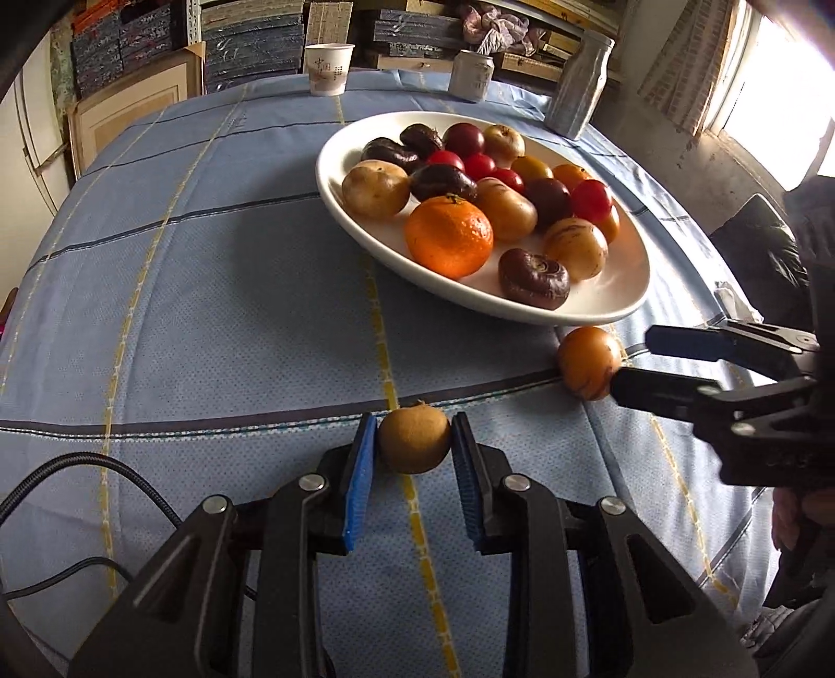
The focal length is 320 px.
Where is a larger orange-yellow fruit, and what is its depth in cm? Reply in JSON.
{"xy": [448, 234], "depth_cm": 14.5}
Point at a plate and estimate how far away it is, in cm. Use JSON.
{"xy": [601, 300], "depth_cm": 18.2}
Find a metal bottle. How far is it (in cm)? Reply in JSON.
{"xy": [572, 102], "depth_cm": 35.5}
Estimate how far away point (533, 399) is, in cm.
15.5
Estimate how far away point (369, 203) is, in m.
0.17
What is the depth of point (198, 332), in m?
0.14
